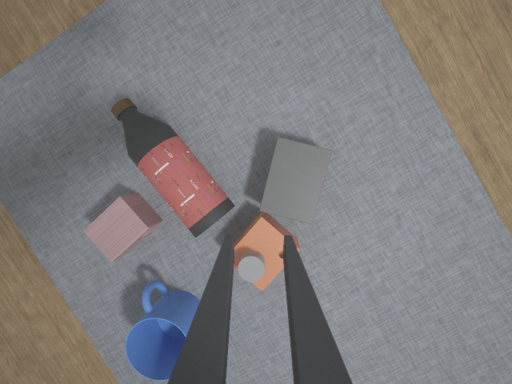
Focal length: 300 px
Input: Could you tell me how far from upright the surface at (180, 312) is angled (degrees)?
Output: Around 2 degrees
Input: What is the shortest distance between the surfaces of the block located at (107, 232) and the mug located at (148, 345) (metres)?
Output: Around 0.054 m
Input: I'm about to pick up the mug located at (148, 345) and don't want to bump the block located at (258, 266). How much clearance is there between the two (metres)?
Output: Around 0.092 m
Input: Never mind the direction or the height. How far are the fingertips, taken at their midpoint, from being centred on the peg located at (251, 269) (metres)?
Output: Around 0.105 m
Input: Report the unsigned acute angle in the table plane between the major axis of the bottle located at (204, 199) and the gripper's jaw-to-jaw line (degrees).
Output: Around 51 degrees
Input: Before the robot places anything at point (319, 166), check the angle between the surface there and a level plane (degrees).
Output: Around 0 degrees
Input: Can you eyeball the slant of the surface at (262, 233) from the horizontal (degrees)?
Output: Around 0 degrees
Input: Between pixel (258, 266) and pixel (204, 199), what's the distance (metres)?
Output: Around 0.106 m
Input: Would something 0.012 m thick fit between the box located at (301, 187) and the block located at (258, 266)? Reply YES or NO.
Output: NO
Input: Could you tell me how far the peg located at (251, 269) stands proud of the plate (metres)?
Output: Around 0.023 m
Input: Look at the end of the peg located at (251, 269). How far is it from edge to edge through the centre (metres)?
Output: Around 0.033 m
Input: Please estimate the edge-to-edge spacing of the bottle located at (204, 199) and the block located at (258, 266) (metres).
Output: Around 0.035 m
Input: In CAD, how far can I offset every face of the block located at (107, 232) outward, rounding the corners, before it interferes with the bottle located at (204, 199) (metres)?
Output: Around 0.037 m
